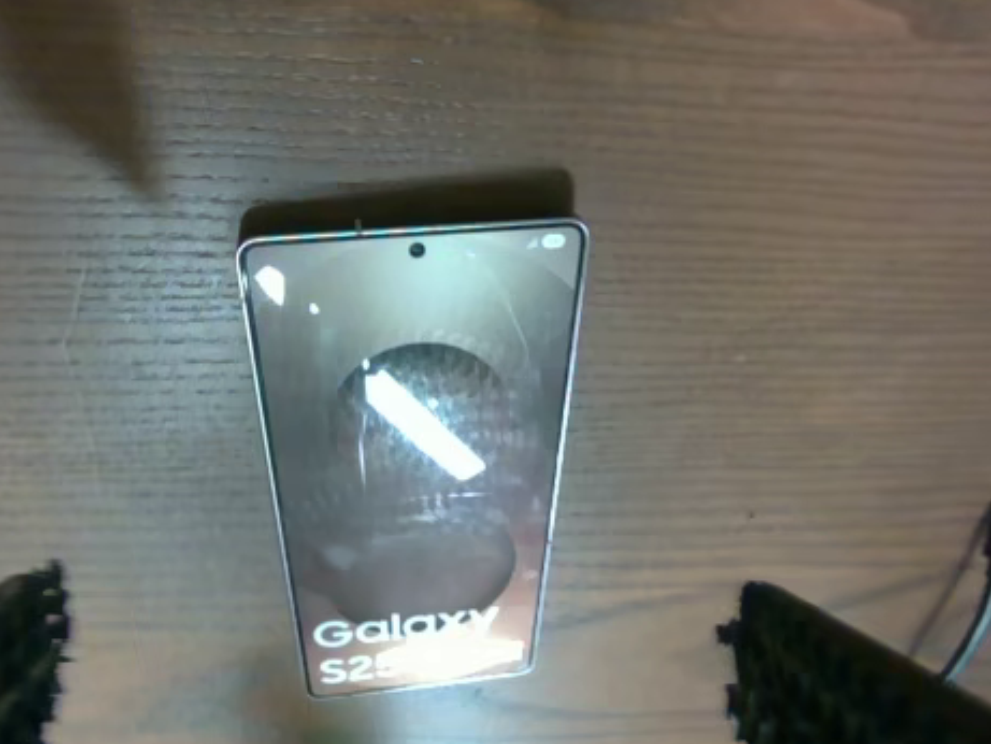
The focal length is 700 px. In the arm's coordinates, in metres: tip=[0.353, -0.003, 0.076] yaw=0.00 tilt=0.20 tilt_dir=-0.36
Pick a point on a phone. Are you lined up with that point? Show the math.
Phone: at (413, 321)
Where the gripper would land: (344, 350)
Offset right in the picture: about 0.016 m
Offset up in the picture: about 0.006 m
Picture right, in the arm's axes = (cos(yaw), sin(yaw)) = (cos(0.00), sin(0.00)) = (1.000, 0.000)
Picture up, in the arm's axes = (-sin(yaw), cos(yaw)) = (0.000, 1.000)
Move = offset right * picture right + offset up * picture up = 0.016 * (1.000, 0.000) + 0.006 * (0.000, 1.000) = (0.016, 0.006) m
Target = tip + move = (0.353, -0.003) + (0.016, 0.006) = (0.369, 0.003) m
Distance to move = sqrt(0.016^2 + 0.006^2) = 0.017 m
Lined up (within 0.02 m)? 0.017 < 0.02, so yes
